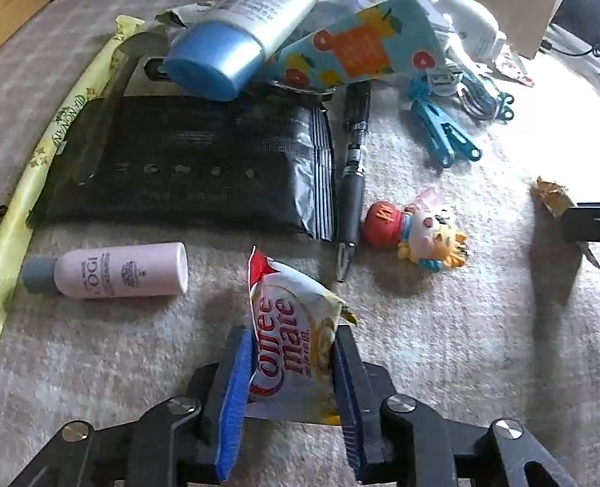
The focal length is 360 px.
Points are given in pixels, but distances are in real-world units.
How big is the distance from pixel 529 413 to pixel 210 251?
165mm

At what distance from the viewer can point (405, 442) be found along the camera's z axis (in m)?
0.069

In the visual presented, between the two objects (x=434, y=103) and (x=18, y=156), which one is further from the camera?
(x=434, y=103)

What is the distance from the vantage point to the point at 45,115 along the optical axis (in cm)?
17.2

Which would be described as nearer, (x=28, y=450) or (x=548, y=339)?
(x=28, y=450)

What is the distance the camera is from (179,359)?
0.123m

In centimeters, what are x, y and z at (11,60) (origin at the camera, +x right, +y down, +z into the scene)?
(-24.5, -15.7, 20.0)

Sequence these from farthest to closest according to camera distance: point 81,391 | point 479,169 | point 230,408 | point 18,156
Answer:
point 479,169
point 18,156
point 81,391
point 230,408

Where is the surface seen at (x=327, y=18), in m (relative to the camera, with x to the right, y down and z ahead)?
(0.016, -0.125, 0.171)

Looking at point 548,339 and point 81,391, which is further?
point 548,339

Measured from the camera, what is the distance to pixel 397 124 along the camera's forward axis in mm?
204

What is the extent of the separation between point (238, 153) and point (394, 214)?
7.4cm

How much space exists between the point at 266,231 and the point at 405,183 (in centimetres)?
7.9

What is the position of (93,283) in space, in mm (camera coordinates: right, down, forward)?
(-77, 15, 117)

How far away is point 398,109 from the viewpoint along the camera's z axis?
0.695ft

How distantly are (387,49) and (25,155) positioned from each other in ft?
0.652

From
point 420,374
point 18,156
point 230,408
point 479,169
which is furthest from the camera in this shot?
point 479,169

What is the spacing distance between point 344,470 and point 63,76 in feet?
0.930

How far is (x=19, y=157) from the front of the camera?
0.154 meters

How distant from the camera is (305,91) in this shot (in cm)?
17.0

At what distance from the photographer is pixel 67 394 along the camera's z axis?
108 mm

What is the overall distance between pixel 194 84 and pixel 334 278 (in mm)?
111

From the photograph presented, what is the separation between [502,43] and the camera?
0.789ft
